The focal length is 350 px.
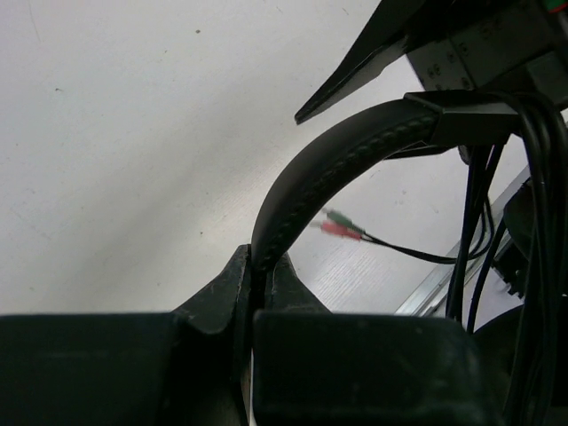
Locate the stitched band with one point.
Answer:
[337, 160]

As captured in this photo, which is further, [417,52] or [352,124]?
[417,52]

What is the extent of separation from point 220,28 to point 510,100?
48.8cm

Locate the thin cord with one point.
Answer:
[469, 222]

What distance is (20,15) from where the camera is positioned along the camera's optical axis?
0.466 m

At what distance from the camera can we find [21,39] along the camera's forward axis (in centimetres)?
46.1

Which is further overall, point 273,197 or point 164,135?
point 164,135

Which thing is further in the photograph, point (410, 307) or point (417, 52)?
point (410, 307)

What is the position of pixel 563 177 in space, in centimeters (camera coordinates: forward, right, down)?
(11.1, 9.2, -1.3)

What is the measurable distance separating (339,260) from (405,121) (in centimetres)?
39.2

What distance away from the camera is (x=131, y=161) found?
457mm

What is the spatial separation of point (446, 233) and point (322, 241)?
187 mm

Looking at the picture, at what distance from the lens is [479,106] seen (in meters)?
0.103

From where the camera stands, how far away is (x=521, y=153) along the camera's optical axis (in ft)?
1.783

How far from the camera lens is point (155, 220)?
17.72 inches

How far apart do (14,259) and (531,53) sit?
51.8 centimetres

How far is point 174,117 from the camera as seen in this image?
474 millimetres

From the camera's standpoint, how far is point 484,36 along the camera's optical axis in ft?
0.454

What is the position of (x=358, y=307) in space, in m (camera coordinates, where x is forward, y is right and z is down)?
(0.470, 0.110, 0.123)
